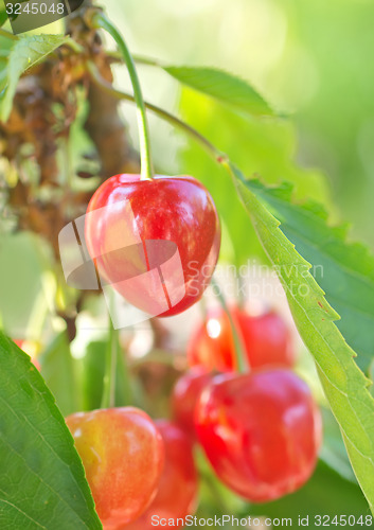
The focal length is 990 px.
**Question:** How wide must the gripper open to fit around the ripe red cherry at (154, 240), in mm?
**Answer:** 21 millimeters

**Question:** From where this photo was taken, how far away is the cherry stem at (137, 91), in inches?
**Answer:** 6.5 inches

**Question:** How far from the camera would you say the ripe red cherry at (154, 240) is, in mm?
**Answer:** 154 millimeters

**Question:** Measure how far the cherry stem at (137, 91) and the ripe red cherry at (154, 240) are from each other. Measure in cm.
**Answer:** 2.8 centimeters

